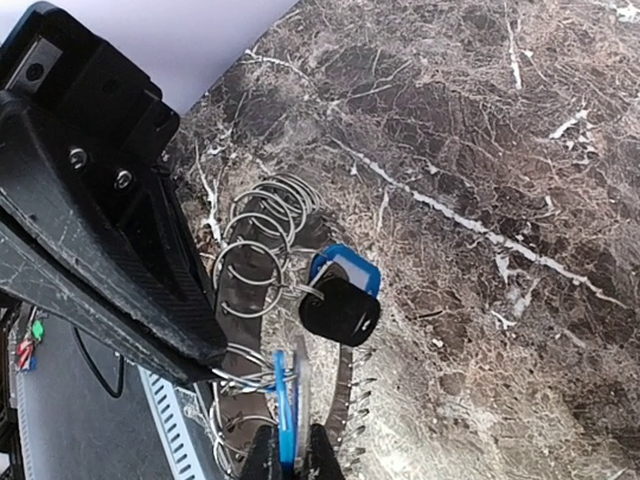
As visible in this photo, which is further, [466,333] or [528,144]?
[528,144]

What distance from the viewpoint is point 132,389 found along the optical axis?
388mm

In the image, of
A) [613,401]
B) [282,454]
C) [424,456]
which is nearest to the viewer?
[282,454]

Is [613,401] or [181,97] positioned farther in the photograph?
[181,97]

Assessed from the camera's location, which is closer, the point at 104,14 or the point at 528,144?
the point at 528,144

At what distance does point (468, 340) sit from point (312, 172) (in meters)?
0.21

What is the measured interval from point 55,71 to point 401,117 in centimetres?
29.2

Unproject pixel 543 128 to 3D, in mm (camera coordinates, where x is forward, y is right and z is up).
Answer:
(266, 168, 82)

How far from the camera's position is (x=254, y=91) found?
0.47m

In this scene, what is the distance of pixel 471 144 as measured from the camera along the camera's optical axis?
0.29 metres

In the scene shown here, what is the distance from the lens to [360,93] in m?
0.38

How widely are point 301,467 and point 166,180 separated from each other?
0.346ft

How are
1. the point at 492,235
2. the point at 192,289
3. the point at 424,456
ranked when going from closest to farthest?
the point at 192,289
the point at 424,456
the point at 492,235

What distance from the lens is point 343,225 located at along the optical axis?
1.084 feet

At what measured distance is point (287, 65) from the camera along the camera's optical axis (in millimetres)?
459

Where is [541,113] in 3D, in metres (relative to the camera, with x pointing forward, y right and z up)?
(0.271, 0.171, 0.096)

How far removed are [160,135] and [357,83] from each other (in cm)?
29.3

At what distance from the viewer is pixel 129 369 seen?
40.1cm

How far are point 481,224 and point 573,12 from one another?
227 millimetres

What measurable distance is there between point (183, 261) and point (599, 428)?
0.24m

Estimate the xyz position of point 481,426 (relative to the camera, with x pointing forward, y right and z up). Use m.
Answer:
(0.219, 0.101, -0.113)

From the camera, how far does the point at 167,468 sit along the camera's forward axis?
32.3 centimetres

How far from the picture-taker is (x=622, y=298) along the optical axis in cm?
20.0
